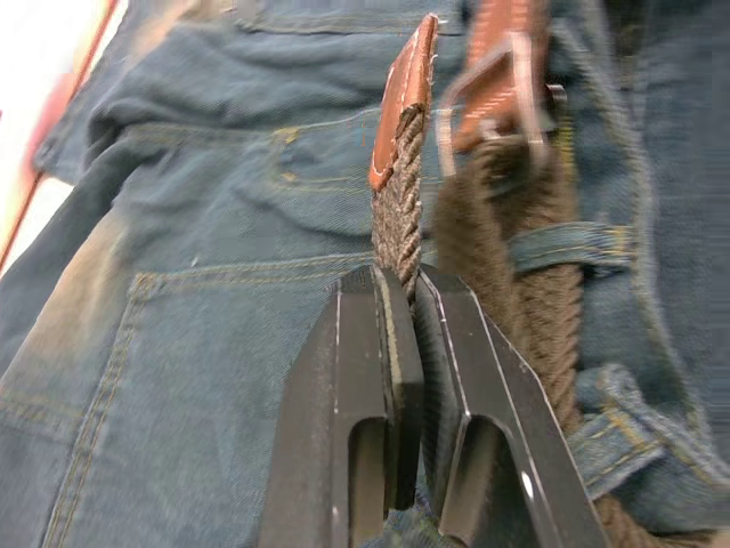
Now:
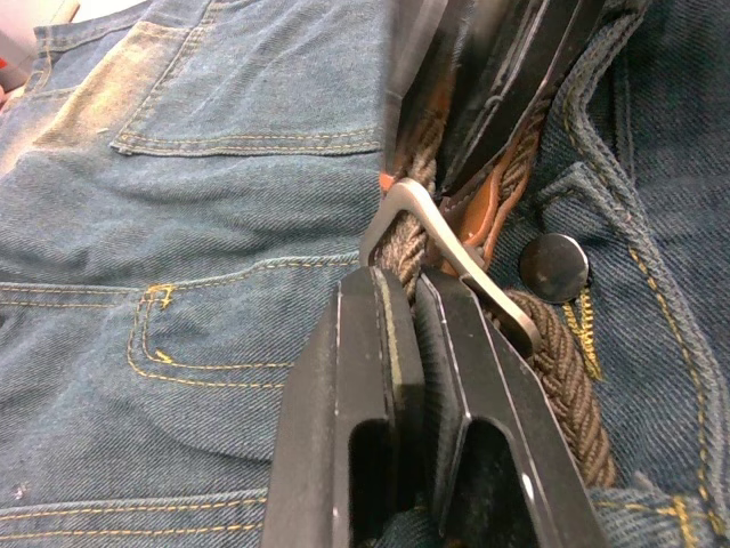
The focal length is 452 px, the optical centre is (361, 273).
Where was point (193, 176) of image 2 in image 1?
[306, 47]
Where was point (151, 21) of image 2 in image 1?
out of view
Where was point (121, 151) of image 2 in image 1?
[245, 27]
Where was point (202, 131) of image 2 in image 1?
[313, 12]
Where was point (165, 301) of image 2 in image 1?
[289, 140]
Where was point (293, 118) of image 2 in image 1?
[389, 2]
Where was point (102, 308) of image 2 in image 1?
[239, 147]
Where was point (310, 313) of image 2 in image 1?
hidden
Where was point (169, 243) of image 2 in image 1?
[290, 99]
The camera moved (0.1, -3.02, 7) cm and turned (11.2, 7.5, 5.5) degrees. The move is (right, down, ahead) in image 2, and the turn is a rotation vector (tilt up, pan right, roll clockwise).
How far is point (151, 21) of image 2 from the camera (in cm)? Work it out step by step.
Same point in image 1: out of view, so can't triangulate
Depth ≈ 32.6 cm
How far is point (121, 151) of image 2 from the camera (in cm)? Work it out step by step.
Same point in image 1: (245, 27)
Lens distortion: small
Corrected for the turn = (245, 27) rotated by (-11.2, -7.5, -5.5) degrees = (173, 138)
Disparity in x = 173 - 121 = 52 px
Pixels from centre = 173 - 361 = -188 px
Depth = (focal length · move right - pixels from centre · move ahead) / disparity = (452 · 0.1 - (-188) · 7) / 52 = (45.2 - (-1316)) / 52 = 1361.2 / 52 = 26.2 cm
